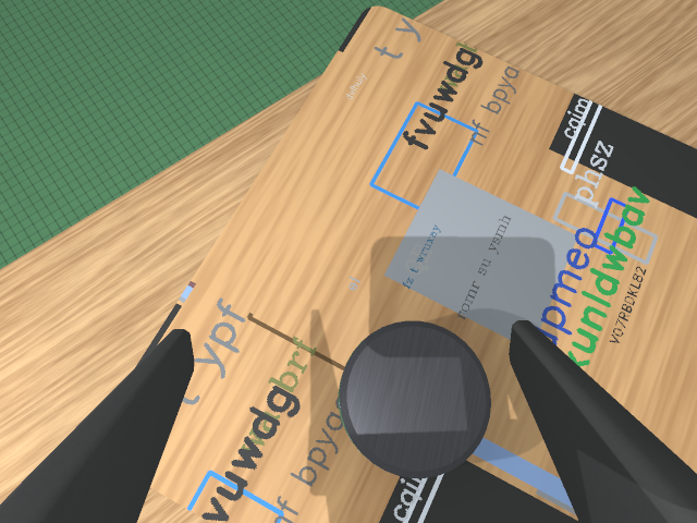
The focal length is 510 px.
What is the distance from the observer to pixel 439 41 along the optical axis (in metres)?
0.39

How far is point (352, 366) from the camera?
286 mm

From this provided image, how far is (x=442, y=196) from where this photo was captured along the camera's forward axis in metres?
0.36

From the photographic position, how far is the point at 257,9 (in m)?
1.51

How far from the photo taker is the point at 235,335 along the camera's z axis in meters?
0.32

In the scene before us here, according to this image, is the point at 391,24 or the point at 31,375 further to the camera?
the point at 391,24

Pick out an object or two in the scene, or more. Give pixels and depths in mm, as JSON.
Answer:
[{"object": "can", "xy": [415, 399], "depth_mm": 282}]

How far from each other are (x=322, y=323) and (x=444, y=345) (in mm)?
80

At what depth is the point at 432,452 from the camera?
275 mm

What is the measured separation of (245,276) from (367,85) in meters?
0.17

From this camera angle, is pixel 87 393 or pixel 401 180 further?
pixel 401 180

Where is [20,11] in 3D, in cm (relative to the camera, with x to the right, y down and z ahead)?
(-94.3, -71.8, 147.7)

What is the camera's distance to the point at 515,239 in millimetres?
349

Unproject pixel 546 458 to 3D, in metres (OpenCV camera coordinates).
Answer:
(0.119, 0.118, 0.310)

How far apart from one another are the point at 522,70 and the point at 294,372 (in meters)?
0.28

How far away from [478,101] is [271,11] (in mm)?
1331

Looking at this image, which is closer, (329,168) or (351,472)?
(351,472)

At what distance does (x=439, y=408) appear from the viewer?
0.28 meters
